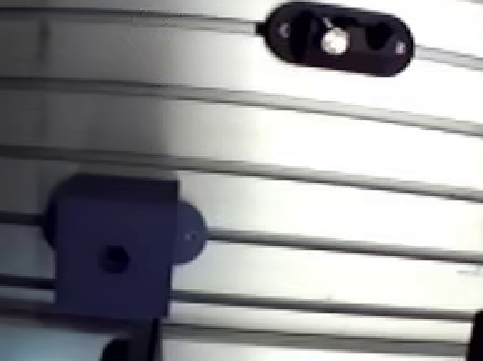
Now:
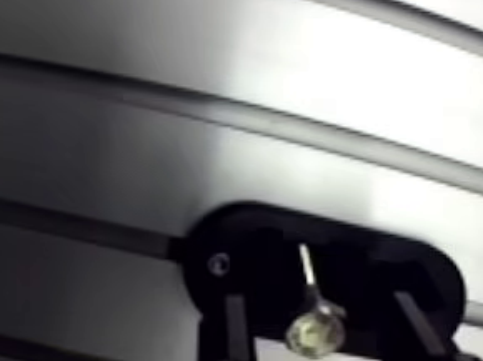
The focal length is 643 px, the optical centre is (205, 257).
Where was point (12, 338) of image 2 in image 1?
[177, 89]
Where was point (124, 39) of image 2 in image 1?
out of view
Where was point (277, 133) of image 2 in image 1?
out of view
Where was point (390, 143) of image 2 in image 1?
out of view
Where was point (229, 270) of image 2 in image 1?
[290, 33]
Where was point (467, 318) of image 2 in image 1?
[420, 57]
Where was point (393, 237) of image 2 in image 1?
[369, 11]
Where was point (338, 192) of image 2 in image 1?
out of view
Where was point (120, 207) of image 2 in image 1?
[230, 10]
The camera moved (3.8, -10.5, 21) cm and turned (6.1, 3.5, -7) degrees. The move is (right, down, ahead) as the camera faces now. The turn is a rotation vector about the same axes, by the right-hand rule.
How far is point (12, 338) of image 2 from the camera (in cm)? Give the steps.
Match in image 1: (177, 89)
Lens distortion: too large to triangulate
Depth ≈ 23.3 cm
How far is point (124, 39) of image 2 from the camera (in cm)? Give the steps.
Match in image 1: out of view, so can't triangulate
Depth ≈ 20.5 cm
